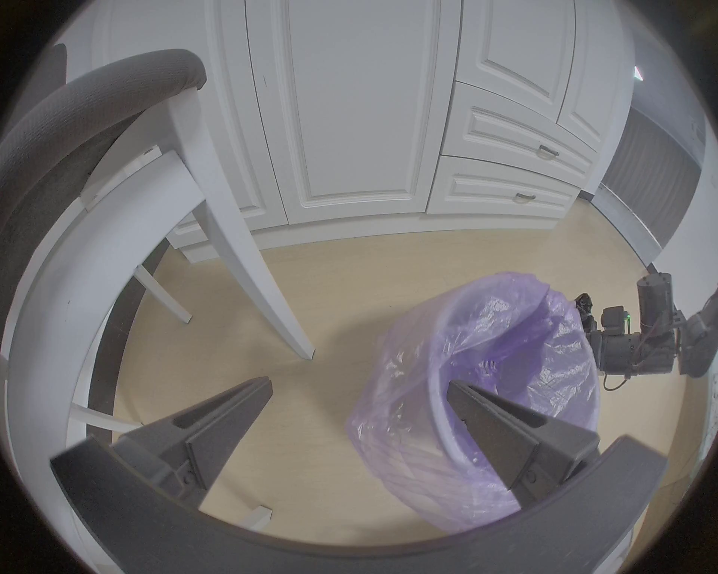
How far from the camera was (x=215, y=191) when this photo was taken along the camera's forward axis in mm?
104

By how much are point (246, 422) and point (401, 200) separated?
55.8 centimetres

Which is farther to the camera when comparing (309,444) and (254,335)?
(254,335)

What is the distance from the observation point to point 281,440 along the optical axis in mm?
284

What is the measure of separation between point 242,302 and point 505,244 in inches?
34.93

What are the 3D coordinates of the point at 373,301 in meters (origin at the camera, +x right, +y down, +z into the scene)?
(0.034, 0.033, 0.469)

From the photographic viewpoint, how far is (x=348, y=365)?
377 millimetres

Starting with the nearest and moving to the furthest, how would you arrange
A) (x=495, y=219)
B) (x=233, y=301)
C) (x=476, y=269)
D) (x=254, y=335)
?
(x=254, y=335), (x=233, y=301), (x=476, y=269), (x=495, y=219)

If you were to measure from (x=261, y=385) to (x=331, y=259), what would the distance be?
483 mm

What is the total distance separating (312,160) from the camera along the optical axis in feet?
1.249

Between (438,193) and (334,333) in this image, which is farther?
(438,193)

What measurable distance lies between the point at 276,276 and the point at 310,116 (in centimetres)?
40.0

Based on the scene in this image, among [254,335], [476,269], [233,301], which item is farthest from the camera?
[476,269]

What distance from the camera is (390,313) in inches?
17.68

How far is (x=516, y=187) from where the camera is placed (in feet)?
1.614

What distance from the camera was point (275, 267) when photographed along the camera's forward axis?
0.532 meters

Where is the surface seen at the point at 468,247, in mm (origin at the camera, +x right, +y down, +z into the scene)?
(364, -135, 588)

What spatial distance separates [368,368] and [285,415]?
18.7 centimetres

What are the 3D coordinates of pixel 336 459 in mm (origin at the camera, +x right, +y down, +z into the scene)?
(-40, 301, 269)

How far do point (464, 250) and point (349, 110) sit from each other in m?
0.513

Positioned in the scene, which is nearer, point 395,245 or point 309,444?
point 309,444

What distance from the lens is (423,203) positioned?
52.3cm

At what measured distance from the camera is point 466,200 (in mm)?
521
